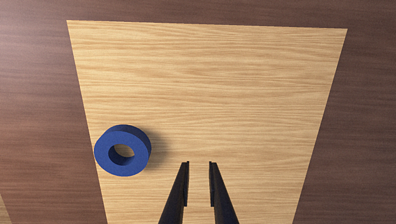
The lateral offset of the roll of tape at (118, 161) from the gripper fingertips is 104mm to the left.
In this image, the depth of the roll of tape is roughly 245mm.
